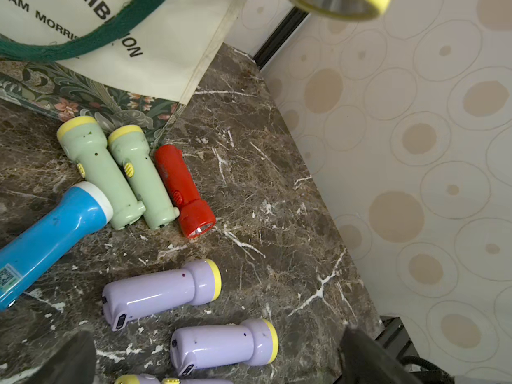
1. Which side edge of the image is the red flashlight at 197,218 not nearer to than the whole blue flashlight at 81,214, left or right?
left
2. Which side of the whole blue flashlight at 81,214 needs a block so the red flashlight at 197,218 can't slide sideways into it, left or right, from the camera's view?
right
3. If a level laser beam moves downward across the image from its top, which of the lilac flashlight at 144,295 or the red flashlight at 197,218 does it cross first?
the red flashlight
